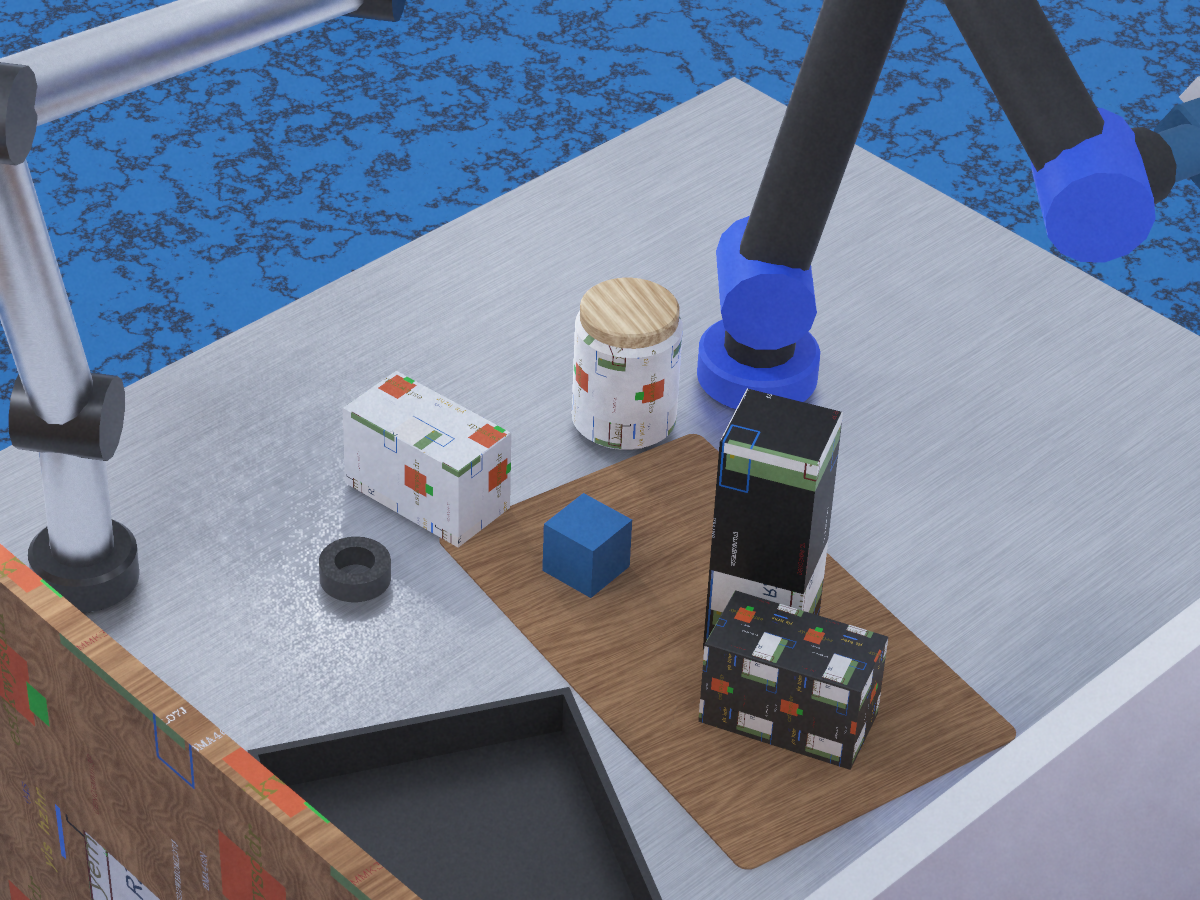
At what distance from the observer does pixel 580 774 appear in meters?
2.06

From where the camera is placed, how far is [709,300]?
252.0cm

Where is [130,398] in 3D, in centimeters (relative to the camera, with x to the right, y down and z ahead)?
(-39.9, -4.4, 238.2)

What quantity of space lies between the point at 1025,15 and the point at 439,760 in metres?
0.70

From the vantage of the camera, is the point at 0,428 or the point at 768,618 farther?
the point at 0,428

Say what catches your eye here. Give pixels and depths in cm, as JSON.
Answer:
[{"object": "box", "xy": [773, 503], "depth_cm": 205.1}, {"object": "jar", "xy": [626, 363], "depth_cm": 228.3}]

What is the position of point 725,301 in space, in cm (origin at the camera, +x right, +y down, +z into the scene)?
(10.4, -12.3, 232.7)

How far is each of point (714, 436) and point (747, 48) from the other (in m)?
2.29

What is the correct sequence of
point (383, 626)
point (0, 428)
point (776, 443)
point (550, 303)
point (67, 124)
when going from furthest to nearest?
point (67, 124)
point (0, 428)
point (550, 303)
point (383, 626)
point (776, 443)

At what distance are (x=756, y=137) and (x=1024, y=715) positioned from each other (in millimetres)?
805

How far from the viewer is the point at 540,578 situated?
2.22 meters

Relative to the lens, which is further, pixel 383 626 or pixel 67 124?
pixel 67 124

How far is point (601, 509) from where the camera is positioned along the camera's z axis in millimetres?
2213

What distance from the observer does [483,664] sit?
2147 millimetres

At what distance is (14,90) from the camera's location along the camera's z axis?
1774 millimetres

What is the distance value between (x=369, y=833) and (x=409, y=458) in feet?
1.14

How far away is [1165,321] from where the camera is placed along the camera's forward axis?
8.267 ft

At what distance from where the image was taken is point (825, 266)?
2.57m
